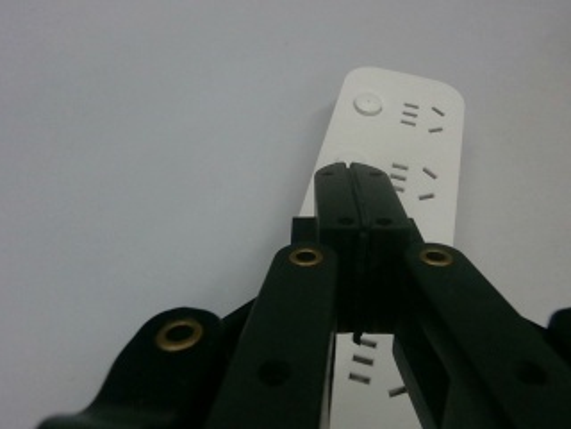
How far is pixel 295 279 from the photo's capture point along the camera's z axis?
0.070 m

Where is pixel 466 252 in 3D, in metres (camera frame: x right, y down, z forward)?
(0.094, 0.020, 0.193)

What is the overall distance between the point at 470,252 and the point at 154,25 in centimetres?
27.7

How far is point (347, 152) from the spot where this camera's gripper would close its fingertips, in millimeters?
91

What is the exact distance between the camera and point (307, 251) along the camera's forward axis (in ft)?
0.257

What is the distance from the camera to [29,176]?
23.1cm

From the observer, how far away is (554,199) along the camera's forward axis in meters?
0.207

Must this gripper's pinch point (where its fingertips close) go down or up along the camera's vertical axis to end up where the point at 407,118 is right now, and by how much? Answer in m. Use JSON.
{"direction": "up", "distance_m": 0.047}

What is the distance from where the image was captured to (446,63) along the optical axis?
0.270 m

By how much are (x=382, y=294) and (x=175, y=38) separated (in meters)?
0.276

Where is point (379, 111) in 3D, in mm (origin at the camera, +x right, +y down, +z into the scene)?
(51, -55, 205)

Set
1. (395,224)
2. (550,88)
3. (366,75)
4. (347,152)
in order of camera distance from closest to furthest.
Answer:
1. (395,224)
2. (347,152)
3. (366,75)
4. (550,88)

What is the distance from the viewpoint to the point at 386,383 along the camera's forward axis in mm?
137

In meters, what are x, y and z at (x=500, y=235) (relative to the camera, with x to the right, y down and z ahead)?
(0.115, 0.011, 0.197)

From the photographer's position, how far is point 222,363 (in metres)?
0.062

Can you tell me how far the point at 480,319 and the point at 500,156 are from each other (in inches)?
7.95

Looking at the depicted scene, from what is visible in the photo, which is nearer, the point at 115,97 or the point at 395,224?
the point at 395,224

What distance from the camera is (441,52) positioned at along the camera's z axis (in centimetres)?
27.6

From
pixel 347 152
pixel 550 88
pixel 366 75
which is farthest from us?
pixel 550 88

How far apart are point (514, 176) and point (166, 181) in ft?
0.660

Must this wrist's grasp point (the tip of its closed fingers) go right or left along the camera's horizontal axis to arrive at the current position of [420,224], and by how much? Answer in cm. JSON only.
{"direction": "right", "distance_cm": 4.6}

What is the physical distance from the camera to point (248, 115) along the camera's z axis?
0.249 meters

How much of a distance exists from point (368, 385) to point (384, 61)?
0.728 feet

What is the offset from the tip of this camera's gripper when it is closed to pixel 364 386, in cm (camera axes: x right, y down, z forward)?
(1.4, 6.7, 3.1)

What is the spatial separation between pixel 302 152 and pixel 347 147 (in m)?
0.041

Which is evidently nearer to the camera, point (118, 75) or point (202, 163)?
point (202, 163)

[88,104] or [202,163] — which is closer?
[202,163]
